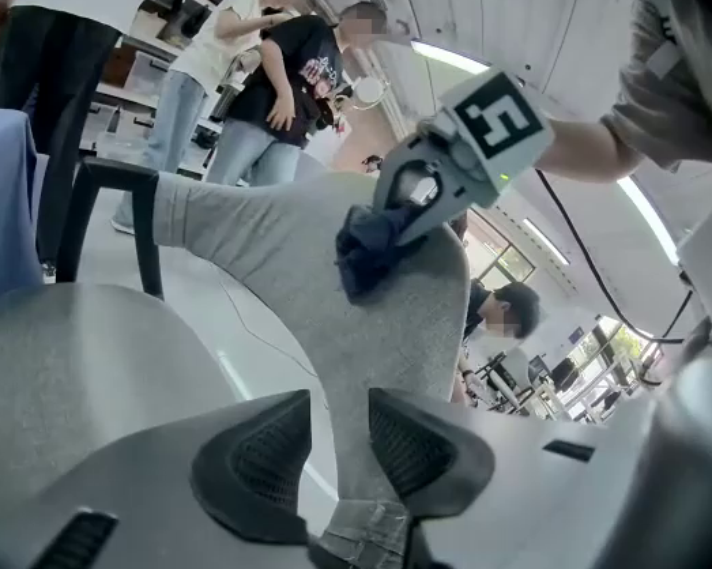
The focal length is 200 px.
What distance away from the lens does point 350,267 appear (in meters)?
0.245

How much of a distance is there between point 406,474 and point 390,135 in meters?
5.111

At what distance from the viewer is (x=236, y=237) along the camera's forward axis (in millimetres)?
295

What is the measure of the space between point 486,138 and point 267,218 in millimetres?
292

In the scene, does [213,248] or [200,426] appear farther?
[213,248]

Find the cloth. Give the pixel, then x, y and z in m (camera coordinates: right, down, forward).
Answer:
[370, 248], at (0.016, -0.039, 0.218)

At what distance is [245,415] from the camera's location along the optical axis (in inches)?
2.74

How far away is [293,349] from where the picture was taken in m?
1.055

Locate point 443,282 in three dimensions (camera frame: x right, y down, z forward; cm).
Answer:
(9.5, -0.3, 21.7)

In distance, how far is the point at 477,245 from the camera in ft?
13.675

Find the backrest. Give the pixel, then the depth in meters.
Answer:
(319, 283), 0.283 meters

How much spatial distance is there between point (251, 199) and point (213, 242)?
96mm

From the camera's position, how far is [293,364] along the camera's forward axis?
0.970 meters

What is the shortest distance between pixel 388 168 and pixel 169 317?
1.291 ft

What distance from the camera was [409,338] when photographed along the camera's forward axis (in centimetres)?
21.4

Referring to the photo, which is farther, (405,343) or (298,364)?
(298,364)

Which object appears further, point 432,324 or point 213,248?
point 213,248

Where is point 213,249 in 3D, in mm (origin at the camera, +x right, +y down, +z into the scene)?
(-236, -59, 295)

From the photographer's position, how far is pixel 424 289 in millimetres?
224
